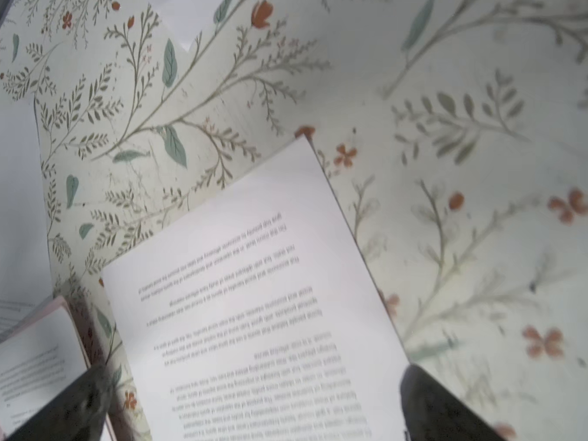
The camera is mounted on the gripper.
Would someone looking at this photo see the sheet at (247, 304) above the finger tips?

yes

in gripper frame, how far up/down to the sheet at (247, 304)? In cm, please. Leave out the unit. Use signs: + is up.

-4.7

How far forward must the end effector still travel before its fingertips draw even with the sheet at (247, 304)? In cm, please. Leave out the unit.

8.5

